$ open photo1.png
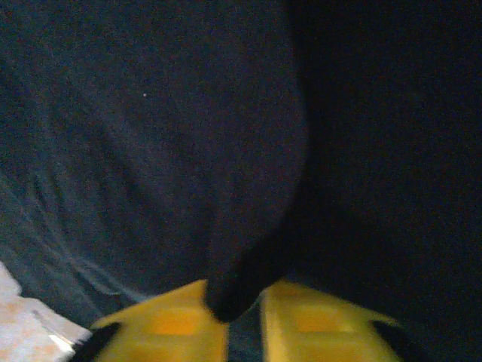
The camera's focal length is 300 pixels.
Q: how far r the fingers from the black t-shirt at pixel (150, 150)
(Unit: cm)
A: 7.7
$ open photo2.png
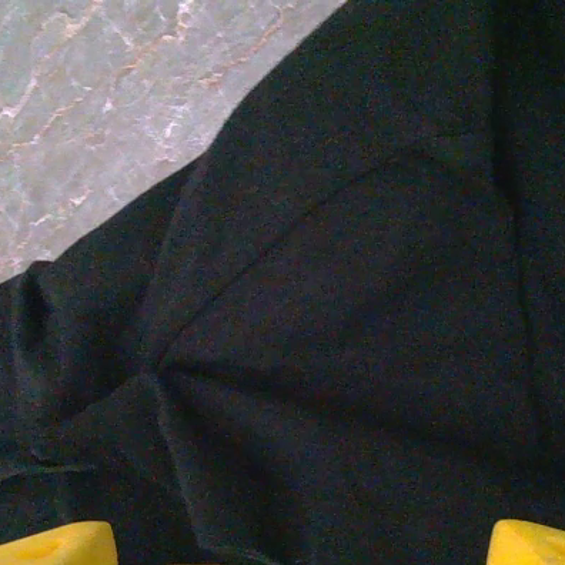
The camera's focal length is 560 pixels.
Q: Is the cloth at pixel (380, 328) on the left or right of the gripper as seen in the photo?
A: right
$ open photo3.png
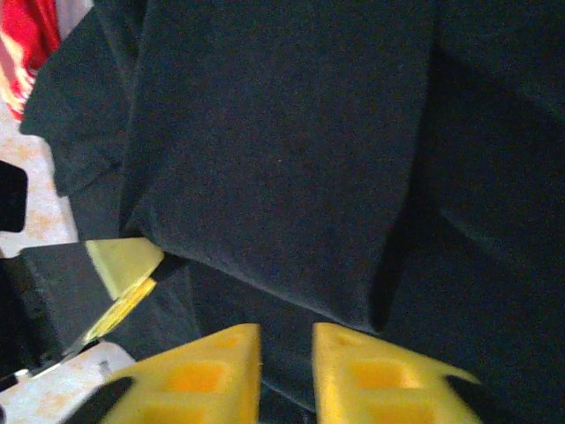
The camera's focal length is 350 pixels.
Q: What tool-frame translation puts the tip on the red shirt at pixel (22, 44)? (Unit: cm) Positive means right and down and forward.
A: (-28.4, -7.0, 33.9)
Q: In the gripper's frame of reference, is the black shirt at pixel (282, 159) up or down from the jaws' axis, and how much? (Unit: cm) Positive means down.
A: -2.5
